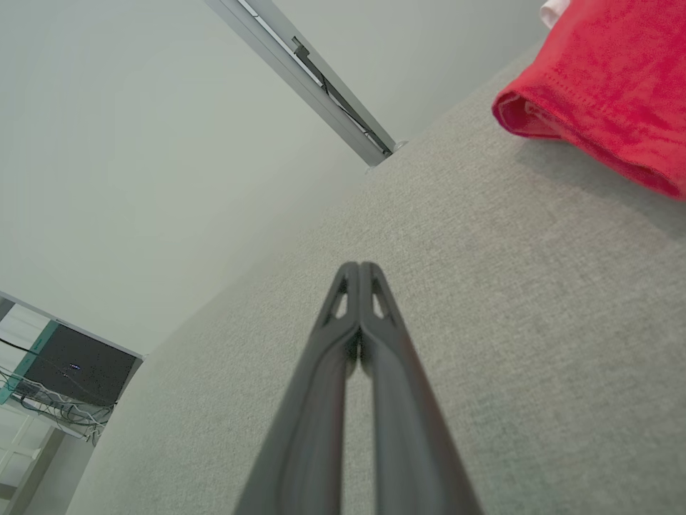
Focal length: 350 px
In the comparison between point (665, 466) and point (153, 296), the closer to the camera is point (665, 466).
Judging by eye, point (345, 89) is 62 centimetres from the camera.
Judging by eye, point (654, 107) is 12 centimetres from the camera.
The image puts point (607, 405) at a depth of 12 centimetres.
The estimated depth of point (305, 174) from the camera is 72 centimetres.
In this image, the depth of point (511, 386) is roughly 14 centimetres.
